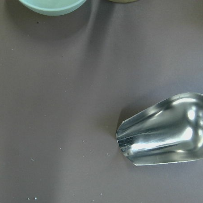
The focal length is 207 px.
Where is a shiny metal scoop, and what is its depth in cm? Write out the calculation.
Position in the image: (172, 129)
Opposite edges: (168, 98), (176, 162)
Size in pixels = sqrt((176 - 168)**2 + (162 - 98)**2) = 64 px
Actual size ~ 9.8 cm
Distance from the camera = focal length * actual size / size in pixels = 207 * 9.8 / 64 = 31.7 cm
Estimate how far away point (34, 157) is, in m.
0.321
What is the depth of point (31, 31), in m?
0.324
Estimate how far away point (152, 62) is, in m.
0.327
